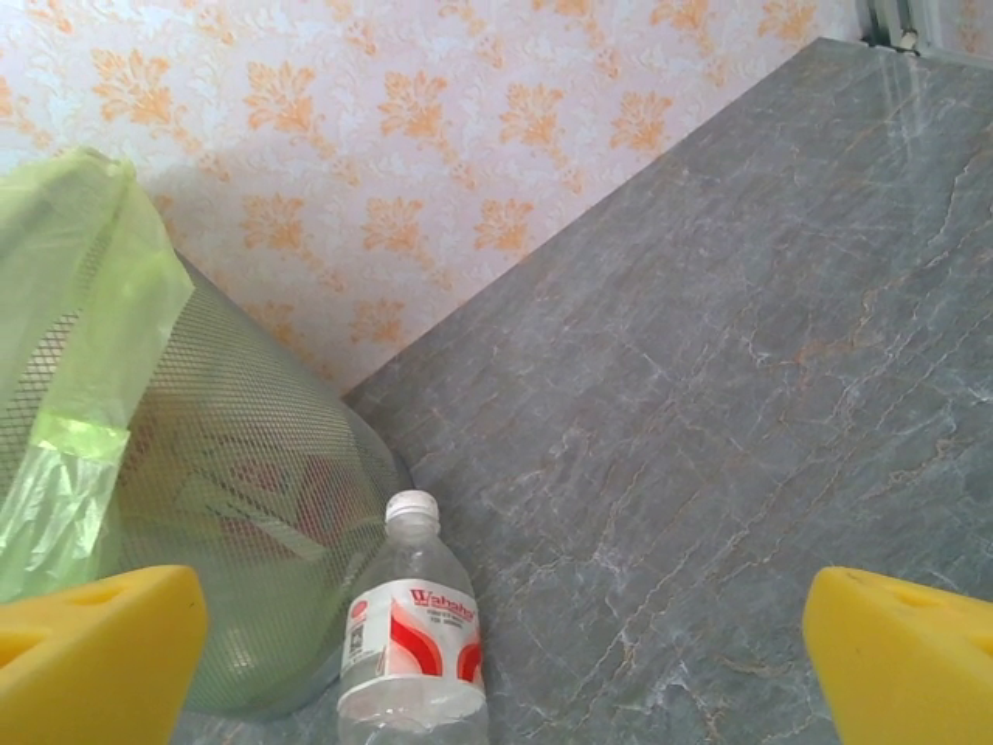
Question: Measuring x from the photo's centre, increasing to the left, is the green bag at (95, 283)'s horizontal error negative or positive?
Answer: positive

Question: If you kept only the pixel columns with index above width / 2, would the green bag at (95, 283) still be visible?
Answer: no

